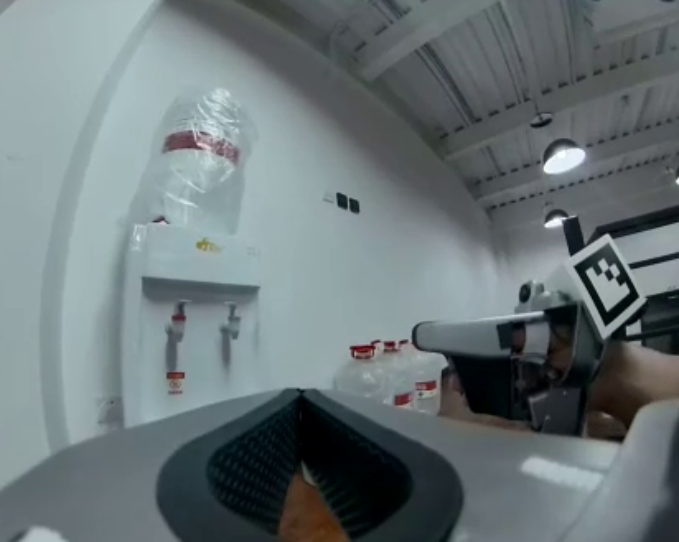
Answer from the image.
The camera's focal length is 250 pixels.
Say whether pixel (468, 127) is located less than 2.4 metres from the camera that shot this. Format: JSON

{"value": false}

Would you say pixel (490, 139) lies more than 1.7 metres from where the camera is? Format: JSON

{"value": true}

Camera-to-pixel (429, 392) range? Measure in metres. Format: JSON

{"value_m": 1.40}

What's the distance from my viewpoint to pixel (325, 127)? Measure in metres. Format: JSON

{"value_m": 1.55}

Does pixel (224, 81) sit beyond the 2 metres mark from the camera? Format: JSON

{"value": false}

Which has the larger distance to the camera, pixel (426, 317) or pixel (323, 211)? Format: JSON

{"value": "pixel (426, 317)"}

